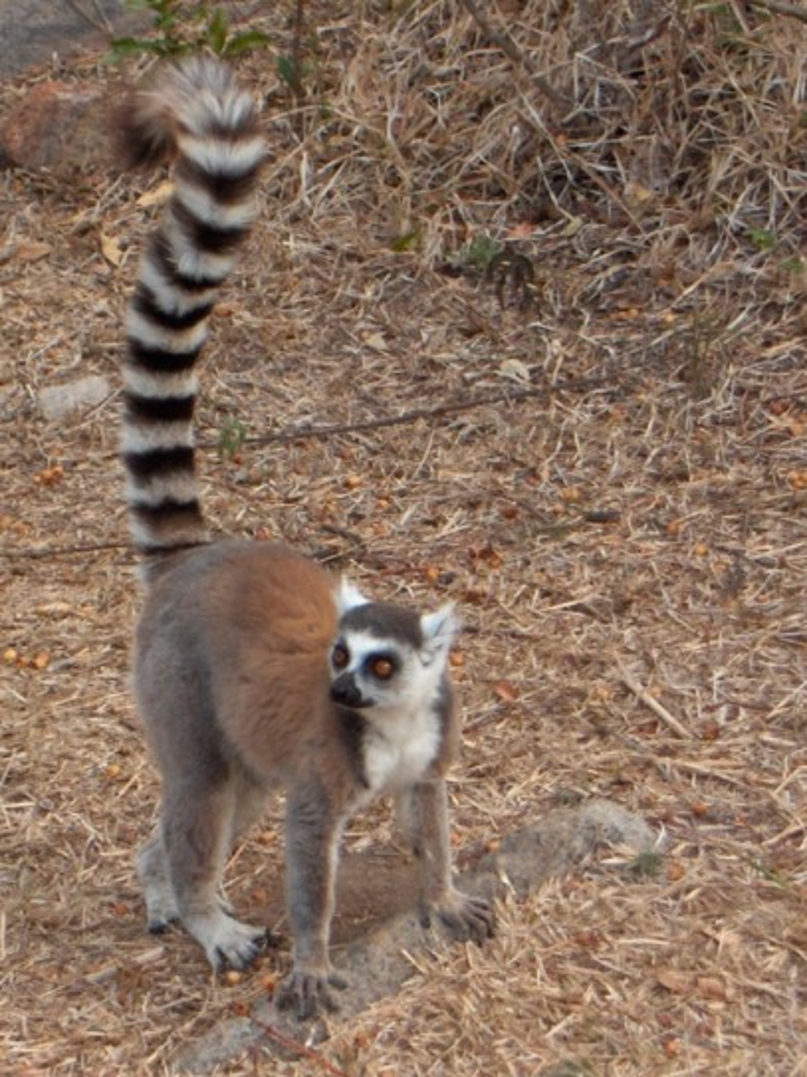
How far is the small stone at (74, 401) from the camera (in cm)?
1277.3
